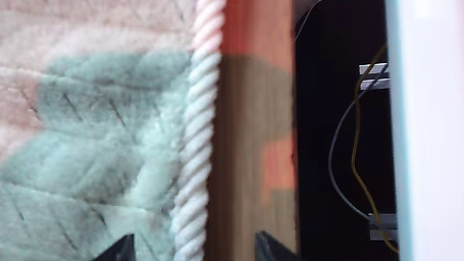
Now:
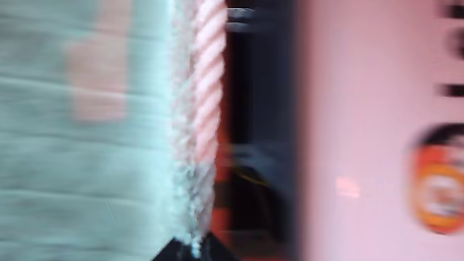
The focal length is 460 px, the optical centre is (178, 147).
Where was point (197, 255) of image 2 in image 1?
on the gripper
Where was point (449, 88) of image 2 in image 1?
out of view
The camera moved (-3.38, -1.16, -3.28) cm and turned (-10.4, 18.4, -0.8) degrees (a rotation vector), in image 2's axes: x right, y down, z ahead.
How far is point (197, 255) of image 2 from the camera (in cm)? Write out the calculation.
Same point in image 1: it moves with the camera, so can't triangulate
Depth by eye ≈ 11.6 cm
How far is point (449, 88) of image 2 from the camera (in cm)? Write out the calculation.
Same point in image 1: out of view, so can't triangulate
Depth by eye ≈ 19.8 cm
